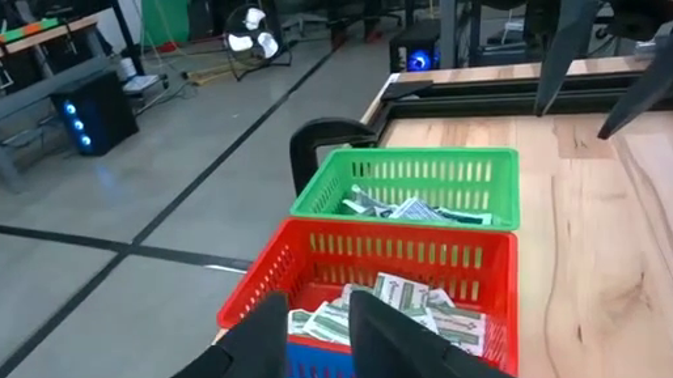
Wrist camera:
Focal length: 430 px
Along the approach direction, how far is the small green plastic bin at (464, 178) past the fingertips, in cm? Around 25.2 centimetres forward.
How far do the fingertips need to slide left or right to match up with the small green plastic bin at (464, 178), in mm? About 141 millimetres to the right, I think.
